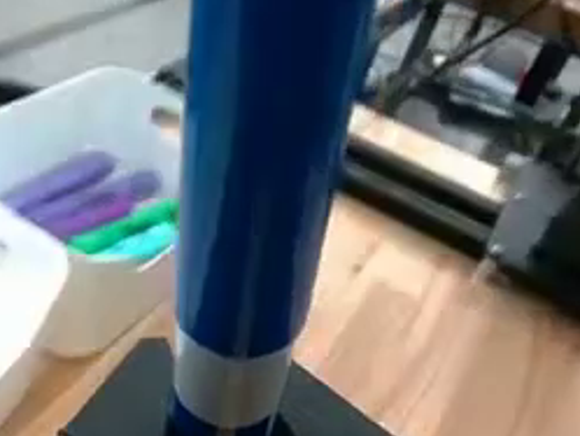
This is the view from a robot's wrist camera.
Which lies at the greater depth: the spot at x=1, y=180 or the spot at x=313, y=120?
spot at x=1, y=180
What's the depth of the spot at x=29, y=24 in this frame (cm)? Digits only.
267.0
Which one's further back, the spot at x=334, y=78 or the spot at x=422, y=280?
spot at x=422, y=280
Of the two, the spot at x=68, y=78 and the spot at x=255, y=73, which is closest to the camera?
spot at x=255, y=73
